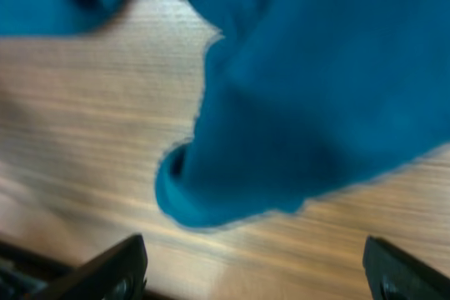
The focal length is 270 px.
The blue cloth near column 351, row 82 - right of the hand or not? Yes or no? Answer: yes
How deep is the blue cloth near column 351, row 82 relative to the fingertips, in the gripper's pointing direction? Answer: 3.2 cm
